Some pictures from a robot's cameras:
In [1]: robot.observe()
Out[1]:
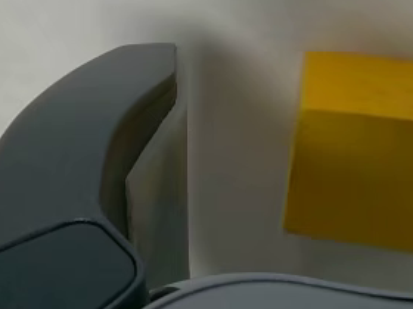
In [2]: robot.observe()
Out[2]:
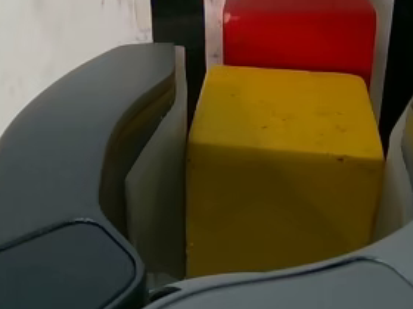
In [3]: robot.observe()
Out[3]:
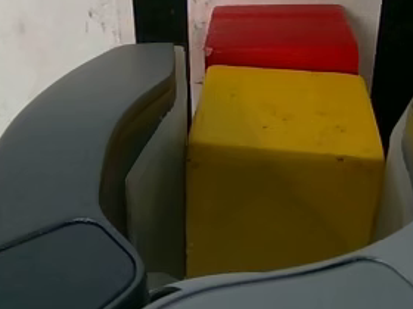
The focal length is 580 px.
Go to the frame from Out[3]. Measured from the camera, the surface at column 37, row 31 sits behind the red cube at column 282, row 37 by four centimetres.
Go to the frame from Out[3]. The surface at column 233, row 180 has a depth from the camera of twelve centimetres.
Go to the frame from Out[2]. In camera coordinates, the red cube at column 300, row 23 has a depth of fifteen centimetres.
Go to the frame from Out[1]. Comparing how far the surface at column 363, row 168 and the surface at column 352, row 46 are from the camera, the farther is the surface at column 352, row 46.
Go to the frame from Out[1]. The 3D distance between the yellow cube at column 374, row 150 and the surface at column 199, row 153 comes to seven centimetres.
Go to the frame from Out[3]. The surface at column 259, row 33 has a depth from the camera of sixteen centimetres.
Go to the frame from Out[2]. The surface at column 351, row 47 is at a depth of fifteen centimetres.
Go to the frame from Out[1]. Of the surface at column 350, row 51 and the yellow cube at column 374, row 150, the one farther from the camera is the surface at column 350, row 51.
